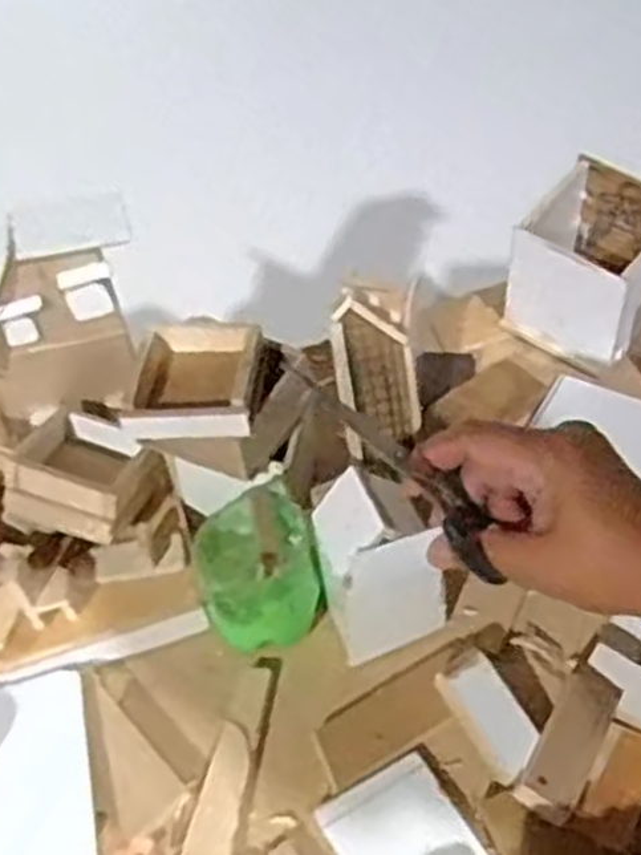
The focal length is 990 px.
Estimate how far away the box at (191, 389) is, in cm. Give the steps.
Edge pixels: (120, 412), (252, 412)
Actual span: about 6.6 cm
Span in pixels = 252 - 120 = 132 px
Depth = focal length * actual span / span in pixels = 990 * 6.6 / 132 = 49.5 cm
